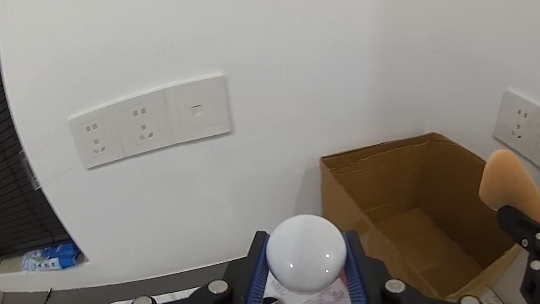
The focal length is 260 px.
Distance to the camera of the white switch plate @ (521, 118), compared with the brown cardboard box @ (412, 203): closer.
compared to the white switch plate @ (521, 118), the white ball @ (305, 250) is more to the left in this shot.
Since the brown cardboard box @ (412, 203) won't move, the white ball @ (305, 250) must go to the right in the image to meet it.
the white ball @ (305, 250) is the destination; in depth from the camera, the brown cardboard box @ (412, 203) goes closer
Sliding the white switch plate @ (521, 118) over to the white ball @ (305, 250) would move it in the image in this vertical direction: down.
